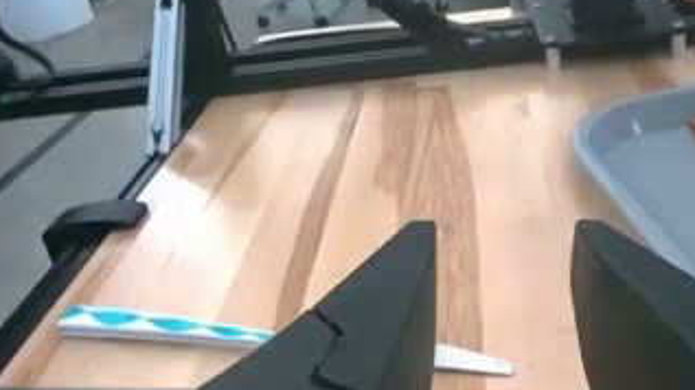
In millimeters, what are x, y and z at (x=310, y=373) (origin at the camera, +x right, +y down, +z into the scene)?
(-3, 15, 64)

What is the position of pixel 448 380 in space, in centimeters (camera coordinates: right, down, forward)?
(4.3, 7.7, 30.4)

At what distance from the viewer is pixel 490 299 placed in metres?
0.342

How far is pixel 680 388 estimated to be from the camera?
6.8cm

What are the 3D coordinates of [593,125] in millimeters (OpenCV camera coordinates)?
(156, -43, 435)

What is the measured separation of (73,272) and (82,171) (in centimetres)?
19.1

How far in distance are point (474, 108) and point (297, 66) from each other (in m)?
0.178

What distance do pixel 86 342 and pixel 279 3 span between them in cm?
321.9

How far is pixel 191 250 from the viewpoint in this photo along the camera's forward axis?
432mm

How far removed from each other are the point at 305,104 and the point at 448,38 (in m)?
0.137

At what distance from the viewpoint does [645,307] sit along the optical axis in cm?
7.4

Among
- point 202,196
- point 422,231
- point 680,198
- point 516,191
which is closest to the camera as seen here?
point 422,231

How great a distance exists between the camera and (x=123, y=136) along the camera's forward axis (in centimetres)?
65.3

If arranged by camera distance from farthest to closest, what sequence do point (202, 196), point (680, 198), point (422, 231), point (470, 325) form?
point (202, 196) > point (680, 198) > point (470, 325) > point (422, 231)

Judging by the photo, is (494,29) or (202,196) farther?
(494,29)

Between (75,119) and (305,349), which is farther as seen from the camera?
(75,119)

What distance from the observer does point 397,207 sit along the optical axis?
43.2cm

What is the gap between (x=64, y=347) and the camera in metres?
0.375

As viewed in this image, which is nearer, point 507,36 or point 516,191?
point 516,191

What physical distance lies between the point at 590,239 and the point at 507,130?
0.409 meters

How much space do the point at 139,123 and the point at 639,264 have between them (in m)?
0.632

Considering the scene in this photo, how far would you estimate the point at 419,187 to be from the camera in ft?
1.462

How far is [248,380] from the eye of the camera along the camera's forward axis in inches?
2.49
